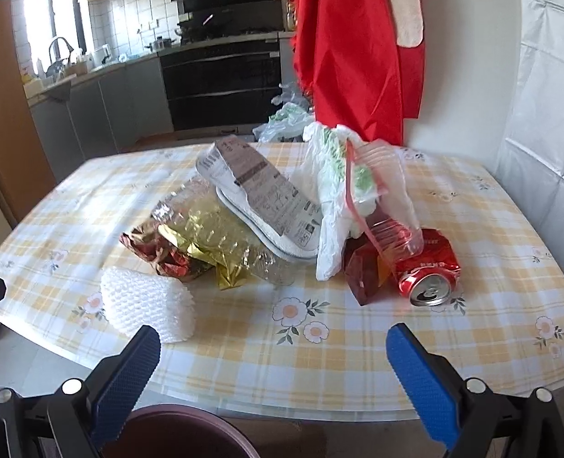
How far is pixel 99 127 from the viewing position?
155.5 centimetres

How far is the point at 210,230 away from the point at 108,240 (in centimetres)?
24.7

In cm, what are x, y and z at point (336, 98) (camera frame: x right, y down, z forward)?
(12.4, -30.0, 58.8)

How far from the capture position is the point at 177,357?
26.1cm

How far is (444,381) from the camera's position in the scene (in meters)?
0.068

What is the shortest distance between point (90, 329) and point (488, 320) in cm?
50.4

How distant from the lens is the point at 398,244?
11.13 inches

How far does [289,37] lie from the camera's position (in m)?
1.585

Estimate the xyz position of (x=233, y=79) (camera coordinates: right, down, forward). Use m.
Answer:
(-0.342, -1.088, 1.817)

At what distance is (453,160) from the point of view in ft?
1.989

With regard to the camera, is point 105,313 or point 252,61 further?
point 252,61

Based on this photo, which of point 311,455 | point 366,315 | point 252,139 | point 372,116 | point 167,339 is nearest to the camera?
point 167,339

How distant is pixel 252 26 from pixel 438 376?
2498mm

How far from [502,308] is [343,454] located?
0.519m

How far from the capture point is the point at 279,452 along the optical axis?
47.6cm

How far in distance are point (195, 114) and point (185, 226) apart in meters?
2.007

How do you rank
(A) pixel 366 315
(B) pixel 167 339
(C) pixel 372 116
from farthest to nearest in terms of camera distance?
(C) pixel 372 116
(A) pixel 366 315
(B) pixel 167 339

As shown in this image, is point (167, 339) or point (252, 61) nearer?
point (167, 339)

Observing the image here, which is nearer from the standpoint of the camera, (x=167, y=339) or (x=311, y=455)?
(x=167, y=339)

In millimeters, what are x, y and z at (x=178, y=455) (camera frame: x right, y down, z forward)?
(-194, 421, 372)

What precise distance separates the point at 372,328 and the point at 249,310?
0.455 feet

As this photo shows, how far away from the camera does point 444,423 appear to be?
2.31 inches

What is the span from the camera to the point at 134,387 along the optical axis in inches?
3.09
